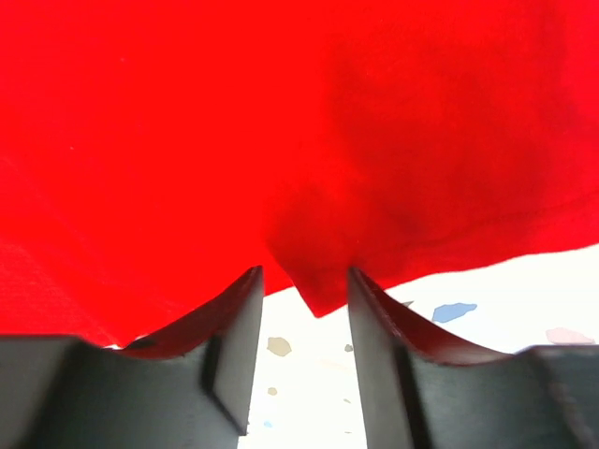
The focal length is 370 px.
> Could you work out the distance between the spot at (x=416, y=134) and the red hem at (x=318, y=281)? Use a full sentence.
Taking depth into account, the spot at (x=416, y=134) and the red hem at (x=318, y=281) are 7.8 cm apart.
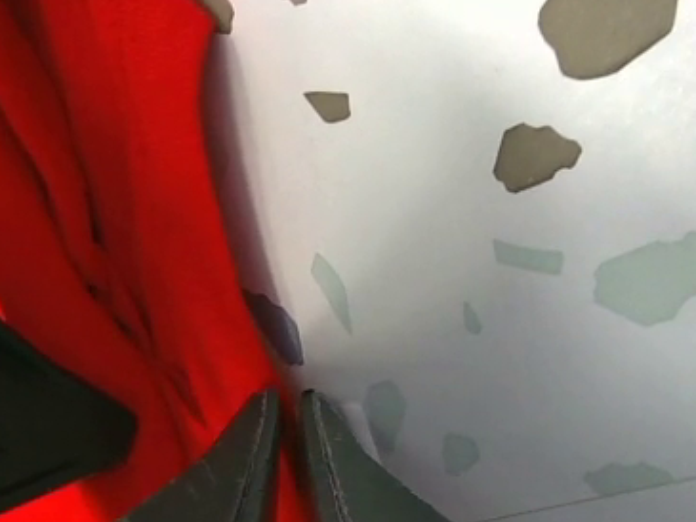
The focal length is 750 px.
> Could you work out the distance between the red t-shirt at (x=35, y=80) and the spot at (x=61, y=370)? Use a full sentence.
Taking depth into account, the red t-shirt at (x=35, y=80) and the spot at (x=61, y=370) are 6.6 cm apart.
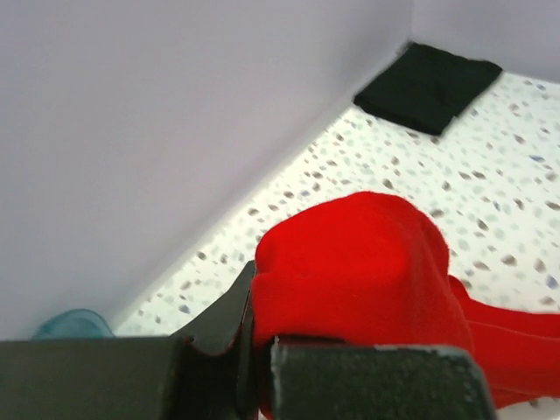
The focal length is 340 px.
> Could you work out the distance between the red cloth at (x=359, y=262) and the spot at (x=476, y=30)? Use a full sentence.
Taking depth into account, the red cloth at (x=359, y=262) and the spot at (x=476, y=30) are 90.4 cm apart.
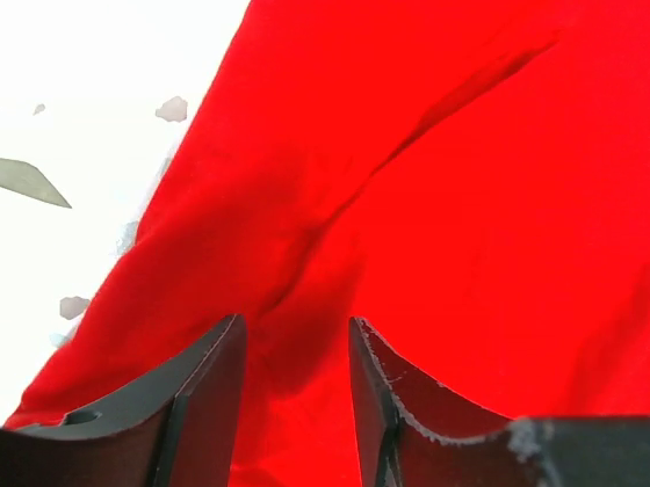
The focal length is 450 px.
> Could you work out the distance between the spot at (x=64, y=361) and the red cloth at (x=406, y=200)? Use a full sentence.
Taking depth into account, the spot at (x=64, y=361) and the red cloth at (x=406, y=200) are 13.4 cm apart.
